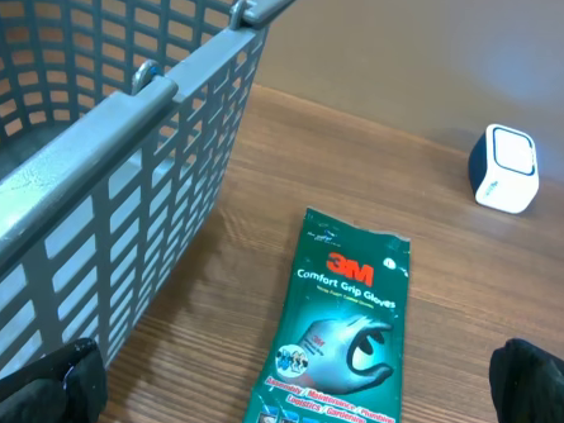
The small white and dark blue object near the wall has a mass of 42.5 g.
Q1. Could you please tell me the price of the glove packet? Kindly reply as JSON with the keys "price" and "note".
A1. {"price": null, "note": "I'm sorry, the price can't be determined from the photo."}

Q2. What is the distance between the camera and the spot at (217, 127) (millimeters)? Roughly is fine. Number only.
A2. 290

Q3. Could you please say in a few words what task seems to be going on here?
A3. Possibly putting items into a basket

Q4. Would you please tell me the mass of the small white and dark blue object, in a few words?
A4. It is 42.5 g

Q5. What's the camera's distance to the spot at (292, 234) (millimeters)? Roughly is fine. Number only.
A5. 502

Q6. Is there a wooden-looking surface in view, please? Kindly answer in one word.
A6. Yes

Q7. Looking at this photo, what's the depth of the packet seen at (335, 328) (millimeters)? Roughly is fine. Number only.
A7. 401

